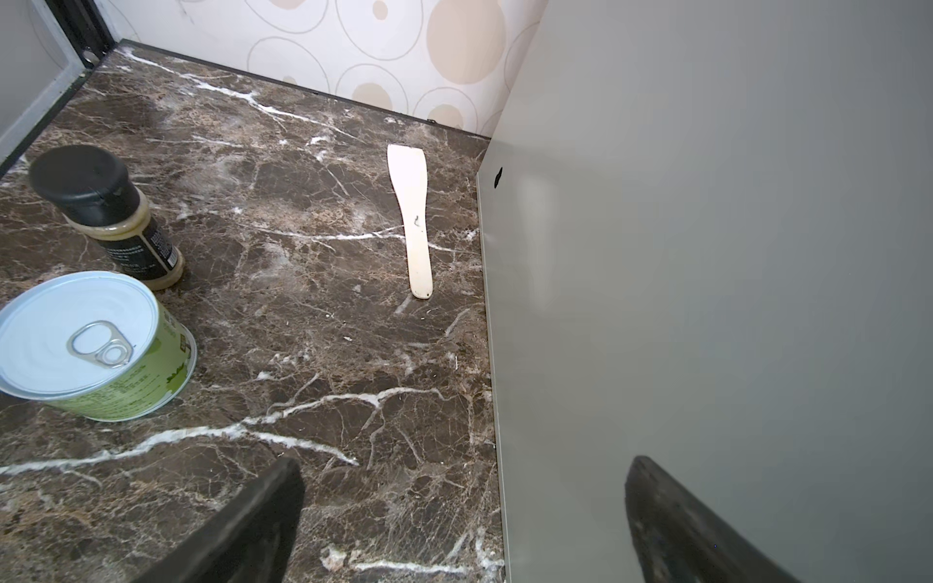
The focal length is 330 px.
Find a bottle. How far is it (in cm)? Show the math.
Pixel: (108, 212)
Endpoints: (90, 237), (136, 187)
Size in the image = sqrt((136 - 90)**2 + (237 - 187)**2) = 68 px
Actual size ~ 4.1 cm
Depth = focal length * actual size / size in the image = 330 * 4.1 / 68 = 19.9 cm
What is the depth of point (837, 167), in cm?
9.5
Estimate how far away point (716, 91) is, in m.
0.133
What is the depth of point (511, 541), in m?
0.251
